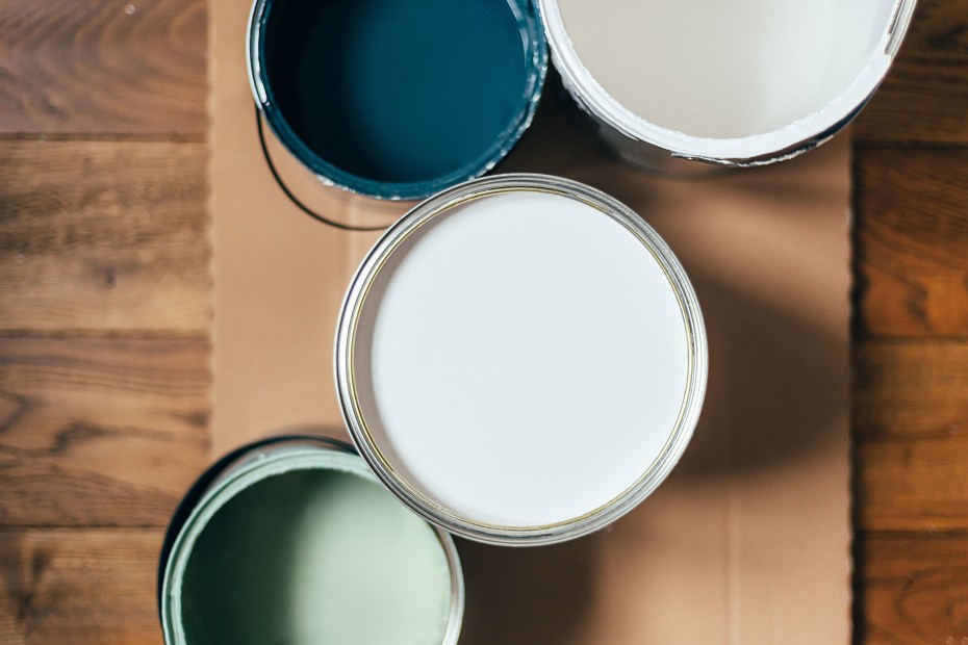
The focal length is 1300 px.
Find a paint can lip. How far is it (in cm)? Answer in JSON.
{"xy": [472, 523], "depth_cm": 58.7}
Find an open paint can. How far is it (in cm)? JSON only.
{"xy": [519, 359], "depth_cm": 59.3}
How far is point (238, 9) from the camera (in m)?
0.664
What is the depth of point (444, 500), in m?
0.595
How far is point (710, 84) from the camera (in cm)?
63.0
